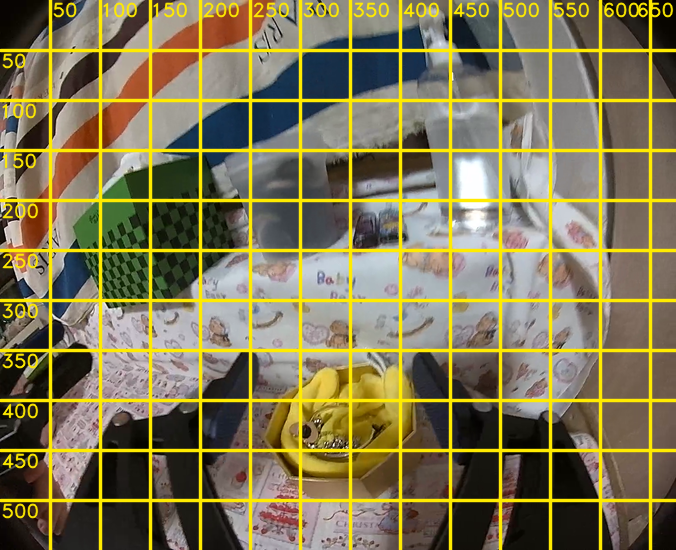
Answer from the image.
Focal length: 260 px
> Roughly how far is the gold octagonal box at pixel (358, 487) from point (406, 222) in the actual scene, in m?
0.222 meters.
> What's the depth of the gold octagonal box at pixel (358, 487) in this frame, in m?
0.130 meters.
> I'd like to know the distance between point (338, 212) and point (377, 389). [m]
0.192 meters.
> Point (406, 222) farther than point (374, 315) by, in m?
0.031 meters.
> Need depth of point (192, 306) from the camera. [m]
0.246 meters.
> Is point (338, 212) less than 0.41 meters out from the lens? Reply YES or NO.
YES.
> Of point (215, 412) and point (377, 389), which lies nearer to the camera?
Point (215, 412).
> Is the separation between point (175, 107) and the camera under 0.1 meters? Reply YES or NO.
NO.
